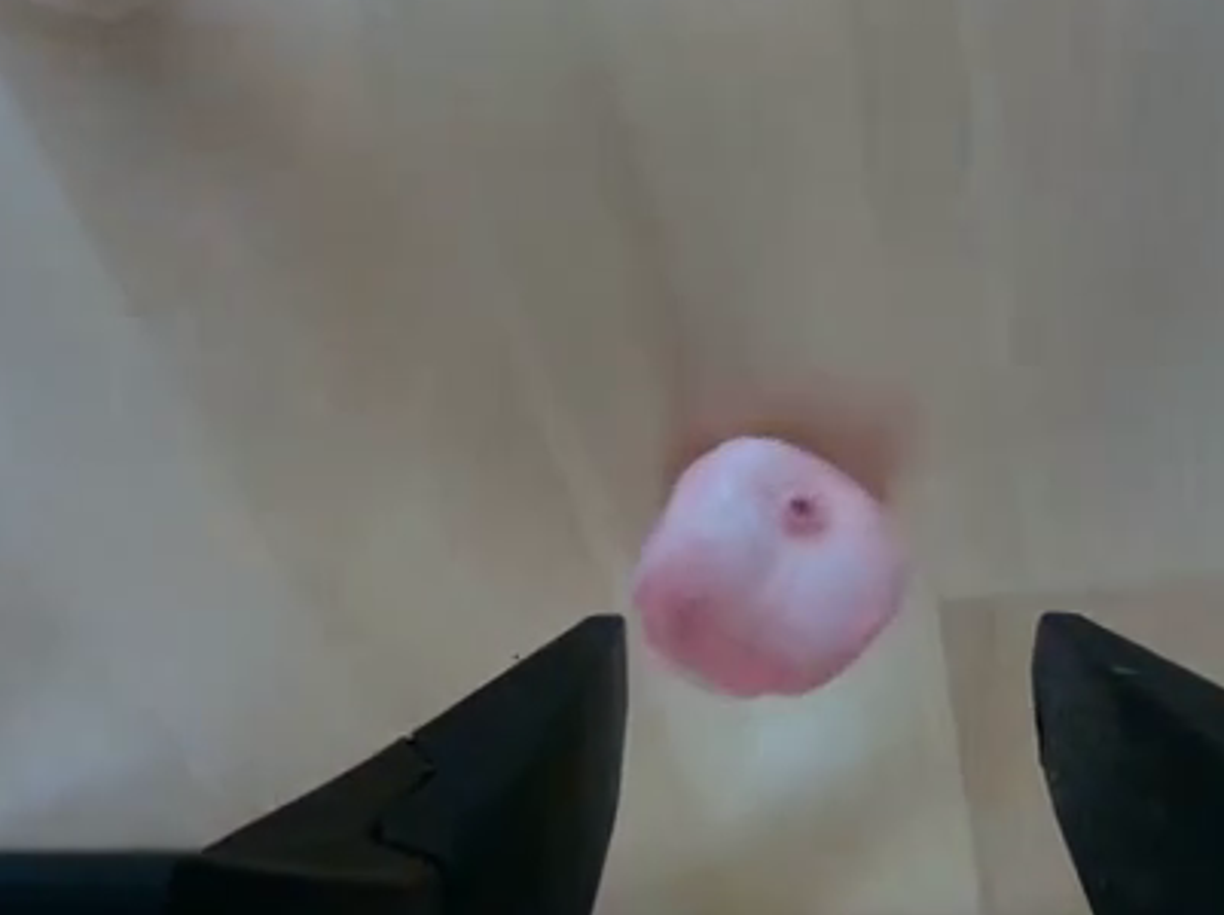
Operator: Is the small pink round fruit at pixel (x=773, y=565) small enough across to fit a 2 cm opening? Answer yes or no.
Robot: no
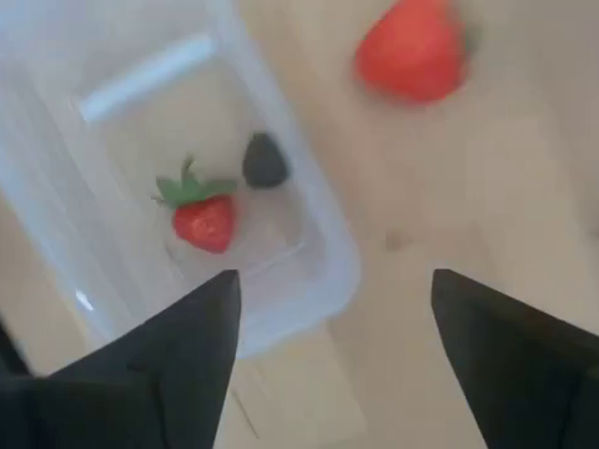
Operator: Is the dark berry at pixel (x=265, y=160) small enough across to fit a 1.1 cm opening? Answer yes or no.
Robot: no
